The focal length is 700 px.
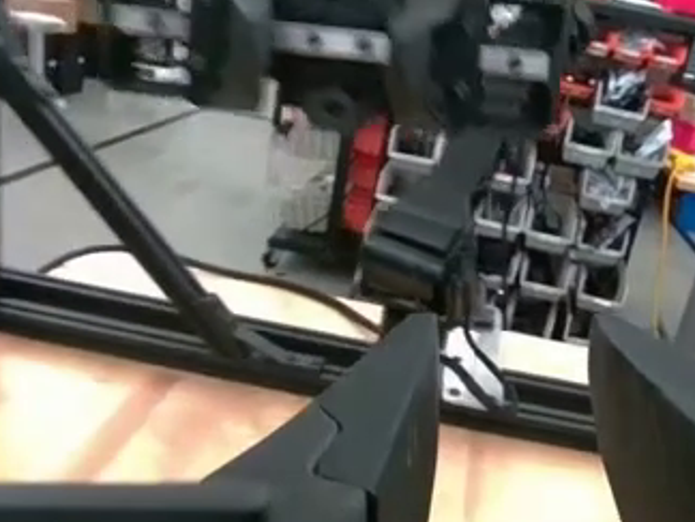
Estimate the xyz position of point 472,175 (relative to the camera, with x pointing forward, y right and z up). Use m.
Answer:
(0.543, 0.102, 0.069)

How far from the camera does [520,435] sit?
0.550 metres

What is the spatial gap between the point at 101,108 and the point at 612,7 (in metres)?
3.574

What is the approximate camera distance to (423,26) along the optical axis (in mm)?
246

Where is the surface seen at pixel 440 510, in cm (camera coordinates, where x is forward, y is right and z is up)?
(46.9, 6.4, -16.7)

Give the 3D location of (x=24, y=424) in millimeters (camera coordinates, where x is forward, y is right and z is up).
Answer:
(509, -216, -110)

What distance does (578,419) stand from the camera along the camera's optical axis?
1.819ft

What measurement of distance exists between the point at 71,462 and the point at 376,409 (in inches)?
17.97

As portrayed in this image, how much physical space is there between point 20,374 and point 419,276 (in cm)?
30.9

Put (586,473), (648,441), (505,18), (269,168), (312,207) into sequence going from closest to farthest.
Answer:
1. (648,441)
2. (505,18)
3. (586,473)
4. (312,207)
5. (269,168)

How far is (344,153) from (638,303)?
128.8cm

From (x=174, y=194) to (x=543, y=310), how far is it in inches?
75.99

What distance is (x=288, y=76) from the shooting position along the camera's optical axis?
0.938 feet

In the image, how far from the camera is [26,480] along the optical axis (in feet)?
1.511

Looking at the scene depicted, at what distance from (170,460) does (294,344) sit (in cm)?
16.1

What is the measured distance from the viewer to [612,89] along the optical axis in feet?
6.199

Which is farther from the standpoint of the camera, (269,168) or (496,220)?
(269,168)

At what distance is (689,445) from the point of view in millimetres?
67

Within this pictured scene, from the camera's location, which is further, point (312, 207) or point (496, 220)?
point (312, 207)

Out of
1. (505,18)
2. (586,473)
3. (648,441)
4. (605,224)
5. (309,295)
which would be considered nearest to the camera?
(648,441)

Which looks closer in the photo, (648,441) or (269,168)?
(648,441)

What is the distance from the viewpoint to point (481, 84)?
28.0 cm

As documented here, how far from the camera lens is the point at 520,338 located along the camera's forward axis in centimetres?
70.9
